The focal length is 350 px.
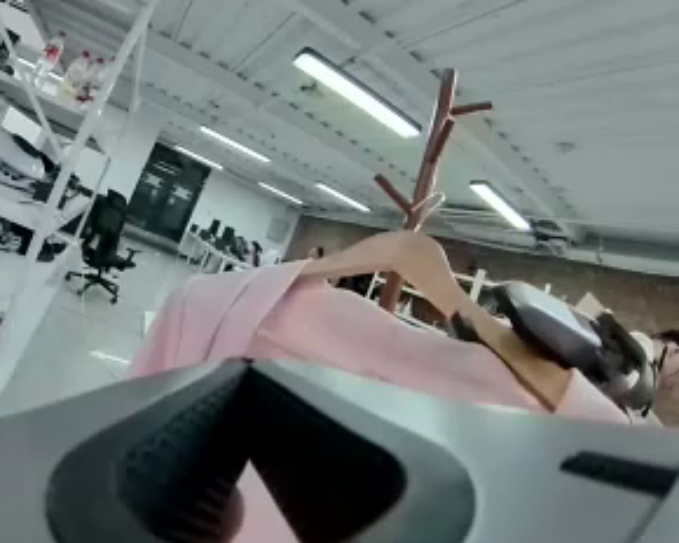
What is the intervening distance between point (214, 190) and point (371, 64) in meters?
3.201

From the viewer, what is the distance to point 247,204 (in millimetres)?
5189

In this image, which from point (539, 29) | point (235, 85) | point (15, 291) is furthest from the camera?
point (235, 85)

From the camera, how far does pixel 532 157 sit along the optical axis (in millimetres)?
3313

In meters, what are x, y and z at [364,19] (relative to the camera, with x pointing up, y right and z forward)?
(1.639, 0.241, 2.015)

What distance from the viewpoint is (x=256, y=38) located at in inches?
100.59

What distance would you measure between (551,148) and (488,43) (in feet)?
4.775

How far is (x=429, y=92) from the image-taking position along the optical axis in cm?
251.3

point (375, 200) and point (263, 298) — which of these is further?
point (375, 200)

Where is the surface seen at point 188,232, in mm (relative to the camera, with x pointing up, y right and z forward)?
(518, -2171, 4803)

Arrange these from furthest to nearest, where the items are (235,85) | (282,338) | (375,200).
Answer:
(375,200) → (235,85) → (282,338)

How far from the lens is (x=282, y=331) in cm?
31.8

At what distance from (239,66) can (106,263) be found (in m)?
2.510

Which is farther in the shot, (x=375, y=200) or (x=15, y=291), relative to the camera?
(x=375, y=200)

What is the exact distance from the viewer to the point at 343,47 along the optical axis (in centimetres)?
240.9

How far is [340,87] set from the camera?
7.716 feet

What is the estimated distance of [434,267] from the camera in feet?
1.023

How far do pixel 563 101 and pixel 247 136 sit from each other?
3557mm

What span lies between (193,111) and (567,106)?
413.7 cm

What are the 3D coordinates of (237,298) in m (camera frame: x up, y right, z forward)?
(-0.028, -0.097, 0.337)

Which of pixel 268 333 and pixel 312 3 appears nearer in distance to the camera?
pixel 268 333

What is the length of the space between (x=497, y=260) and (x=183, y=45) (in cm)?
484.7

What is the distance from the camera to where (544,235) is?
15.015 ft
